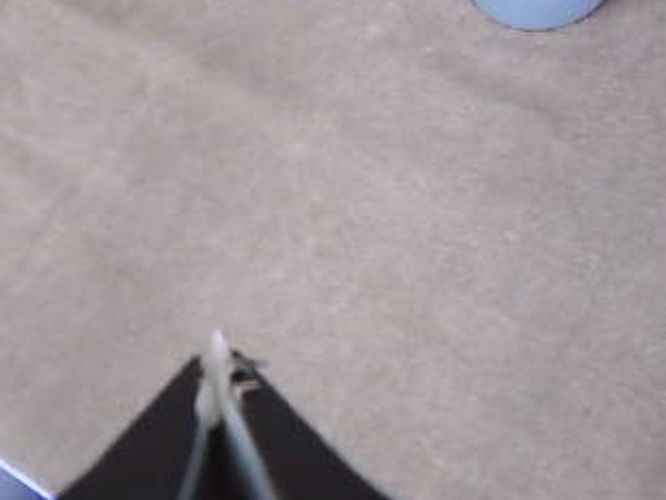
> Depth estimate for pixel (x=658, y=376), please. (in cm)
Pixel (x=658, y=376) sits about 33.6 cm away.
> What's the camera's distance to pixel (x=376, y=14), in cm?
Maybe 39.8 cm.
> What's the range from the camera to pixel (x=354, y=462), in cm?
The depth is 34.2 cm.
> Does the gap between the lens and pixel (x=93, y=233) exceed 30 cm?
yes
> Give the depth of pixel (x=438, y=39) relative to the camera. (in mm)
Roughly 389 mm from the viewpoint.
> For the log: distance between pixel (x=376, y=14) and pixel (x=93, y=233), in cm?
The distance is about 14.6 cm.
